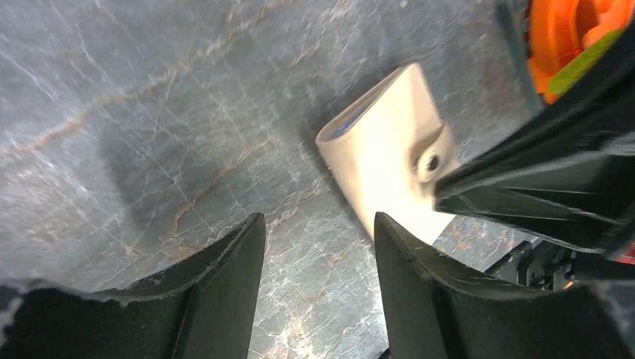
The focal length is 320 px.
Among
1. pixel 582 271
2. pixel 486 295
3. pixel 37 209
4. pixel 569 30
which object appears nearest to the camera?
pixel 486 295

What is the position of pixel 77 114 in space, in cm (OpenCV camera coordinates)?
(-9.2, -2.5, 12.0)

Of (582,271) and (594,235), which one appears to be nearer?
(594,235)

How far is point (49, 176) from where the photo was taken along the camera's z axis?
119mm

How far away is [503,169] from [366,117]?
0.071 meters

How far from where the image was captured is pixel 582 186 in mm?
145

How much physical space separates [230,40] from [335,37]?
0.185ft

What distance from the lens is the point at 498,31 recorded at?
0.237 meters

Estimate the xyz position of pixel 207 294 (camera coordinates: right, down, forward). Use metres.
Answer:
(-0.026, 0.026, 0.074)

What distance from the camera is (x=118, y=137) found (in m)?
0.128

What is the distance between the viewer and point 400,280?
9.8 cm

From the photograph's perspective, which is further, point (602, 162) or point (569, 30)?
point (569, 30)

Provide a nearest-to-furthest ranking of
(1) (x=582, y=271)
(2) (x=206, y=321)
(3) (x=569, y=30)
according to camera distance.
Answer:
(2) (x=206, y=321)
(3) (x=569, y=30)
(1) (x=582, y=271)

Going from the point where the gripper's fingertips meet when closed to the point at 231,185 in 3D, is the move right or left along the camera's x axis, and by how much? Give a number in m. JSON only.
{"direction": "left", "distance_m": 0.042}

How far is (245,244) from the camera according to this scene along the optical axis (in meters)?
0.110

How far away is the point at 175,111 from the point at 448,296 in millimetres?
126

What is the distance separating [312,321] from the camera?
0.195 m

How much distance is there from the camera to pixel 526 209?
6.48 inches

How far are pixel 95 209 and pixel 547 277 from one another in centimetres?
39.2

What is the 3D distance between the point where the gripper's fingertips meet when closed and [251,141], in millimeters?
50

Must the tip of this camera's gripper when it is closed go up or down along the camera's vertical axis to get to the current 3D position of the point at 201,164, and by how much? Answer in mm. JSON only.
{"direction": "up", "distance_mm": 26}

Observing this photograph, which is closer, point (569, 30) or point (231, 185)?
point (231, 185)

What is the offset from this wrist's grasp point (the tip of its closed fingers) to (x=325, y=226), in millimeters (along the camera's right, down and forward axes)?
(4, 8, 38)

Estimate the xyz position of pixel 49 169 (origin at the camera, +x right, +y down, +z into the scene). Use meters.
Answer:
(-0.101, -0.004, 0.119)

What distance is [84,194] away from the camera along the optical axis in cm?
12.6

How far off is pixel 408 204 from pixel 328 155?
60 mm

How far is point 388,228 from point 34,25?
142 millimetres
